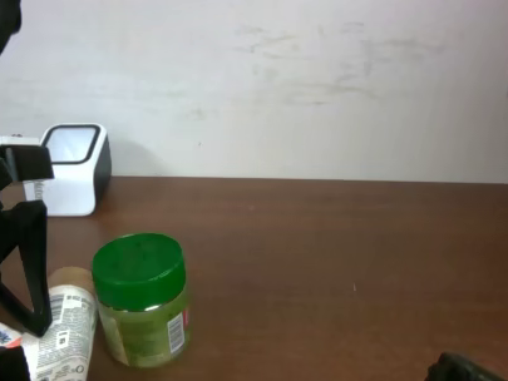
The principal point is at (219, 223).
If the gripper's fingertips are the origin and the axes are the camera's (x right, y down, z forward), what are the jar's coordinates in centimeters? (-5.7, -0.7, 19.1)
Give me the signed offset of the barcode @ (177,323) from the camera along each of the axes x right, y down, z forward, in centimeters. (-3.1, 7.4, 30.0)
